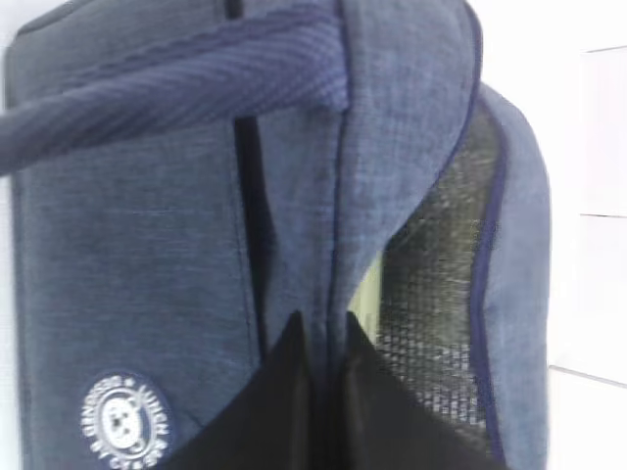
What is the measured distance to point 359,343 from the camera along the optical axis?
0.099 meters

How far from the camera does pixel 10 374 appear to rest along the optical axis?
0.771ft

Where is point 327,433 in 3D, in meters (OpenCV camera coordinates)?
(0.003, 0.040, 0.091)

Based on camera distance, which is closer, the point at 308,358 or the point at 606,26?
the point at 308,358

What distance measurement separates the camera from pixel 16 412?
0.783 feet

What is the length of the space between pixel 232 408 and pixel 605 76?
2.649 feet

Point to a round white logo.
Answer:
[122,420]

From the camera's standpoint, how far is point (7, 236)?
22.7cm

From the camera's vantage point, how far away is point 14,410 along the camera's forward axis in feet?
0.781

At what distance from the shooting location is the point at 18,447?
0.240m

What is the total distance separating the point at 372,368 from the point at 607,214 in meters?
0.768

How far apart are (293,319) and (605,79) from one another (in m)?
0.773

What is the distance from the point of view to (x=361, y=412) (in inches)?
2.98

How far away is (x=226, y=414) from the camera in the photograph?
0.073 m

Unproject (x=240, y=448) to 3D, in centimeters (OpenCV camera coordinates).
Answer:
(-1.0, 3.1, 6.5)
